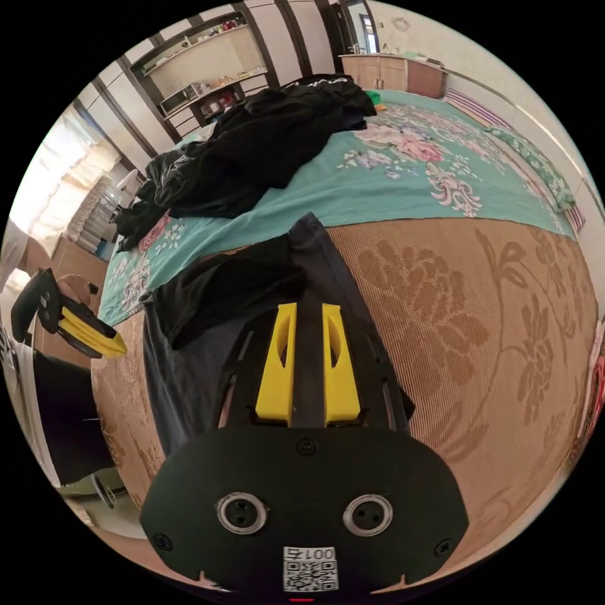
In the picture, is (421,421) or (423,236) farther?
(423,236)

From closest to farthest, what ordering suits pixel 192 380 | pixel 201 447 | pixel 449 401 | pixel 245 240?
1. pixel 201 447
2. pixel 449 401
3. pixel 192 380
4. pixel 245 240

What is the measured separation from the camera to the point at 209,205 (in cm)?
24.7

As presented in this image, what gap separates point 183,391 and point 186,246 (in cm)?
23.9

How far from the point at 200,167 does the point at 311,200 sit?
195 mm

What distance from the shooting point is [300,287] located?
0.21 meters

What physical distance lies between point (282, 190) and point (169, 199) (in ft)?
0.70

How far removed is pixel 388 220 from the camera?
0.731 feet

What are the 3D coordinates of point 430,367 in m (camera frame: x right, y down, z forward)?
(0.144, 0.068, 0.165)

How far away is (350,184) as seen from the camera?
0.24 metres

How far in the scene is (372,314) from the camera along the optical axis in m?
0.19

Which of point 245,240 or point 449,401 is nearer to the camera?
point 449,401

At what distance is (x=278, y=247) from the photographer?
0.724 feet

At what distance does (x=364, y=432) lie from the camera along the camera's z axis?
0.05 metres

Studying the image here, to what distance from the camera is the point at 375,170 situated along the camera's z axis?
0.25m

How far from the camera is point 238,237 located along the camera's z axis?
0.25 m

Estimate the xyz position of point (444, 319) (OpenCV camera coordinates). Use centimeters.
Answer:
(17.1, 1.5, 17.5)

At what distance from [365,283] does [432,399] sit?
161mm

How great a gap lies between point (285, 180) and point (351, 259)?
0.20m

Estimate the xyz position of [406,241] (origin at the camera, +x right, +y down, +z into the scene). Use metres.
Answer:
(0.140, -0.091, 0.211)

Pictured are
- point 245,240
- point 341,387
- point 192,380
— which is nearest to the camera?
point 341,387

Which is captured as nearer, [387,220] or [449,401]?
[449,401]

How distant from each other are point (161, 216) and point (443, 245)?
1.953ft
